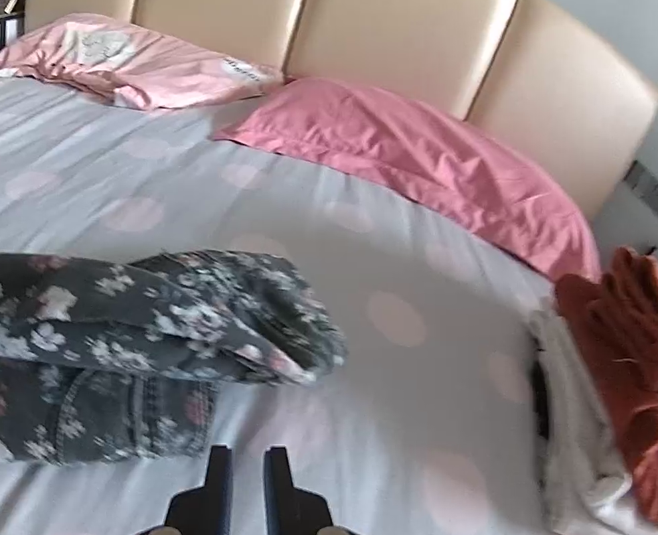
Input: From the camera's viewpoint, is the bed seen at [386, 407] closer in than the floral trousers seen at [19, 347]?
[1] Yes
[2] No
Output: 2
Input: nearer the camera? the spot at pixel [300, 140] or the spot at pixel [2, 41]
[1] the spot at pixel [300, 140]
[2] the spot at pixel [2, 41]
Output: 1
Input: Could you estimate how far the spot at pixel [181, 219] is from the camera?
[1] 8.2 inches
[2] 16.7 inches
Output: 2
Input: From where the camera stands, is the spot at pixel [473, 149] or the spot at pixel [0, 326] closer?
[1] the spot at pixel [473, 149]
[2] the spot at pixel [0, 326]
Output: 2
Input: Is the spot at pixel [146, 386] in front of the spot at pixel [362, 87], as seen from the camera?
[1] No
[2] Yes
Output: 2
